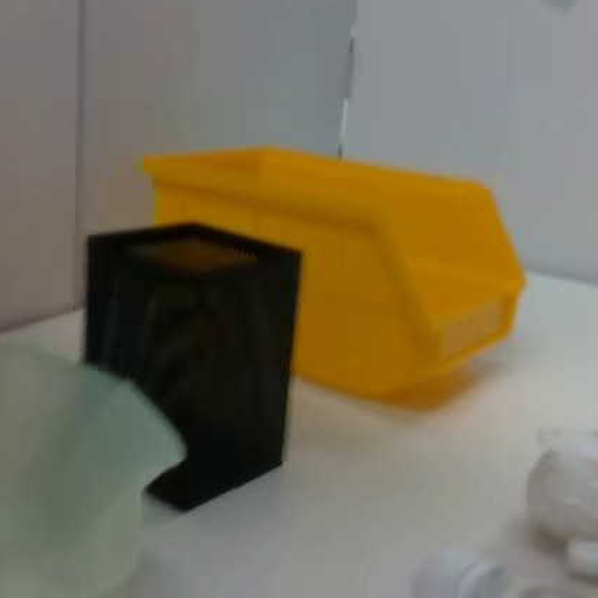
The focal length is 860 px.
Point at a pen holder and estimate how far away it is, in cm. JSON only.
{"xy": [193, 358], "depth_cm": 35.2}
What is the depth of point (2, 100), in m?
0.523
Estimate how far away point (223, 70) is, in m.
0.716
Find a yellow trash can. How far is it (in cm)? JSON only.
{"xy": [348, 273], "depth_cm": 48.2}
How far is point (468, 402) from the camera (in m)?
0.514
